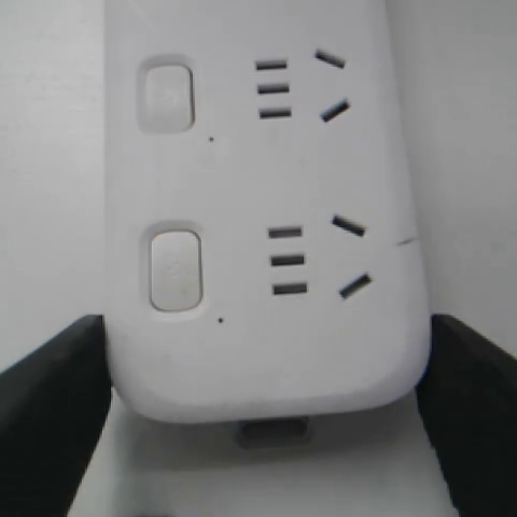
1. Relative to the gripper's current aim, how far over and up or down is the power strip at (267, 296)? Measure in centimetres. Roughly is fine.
Left 0 centimeters, up 2 centimeters.
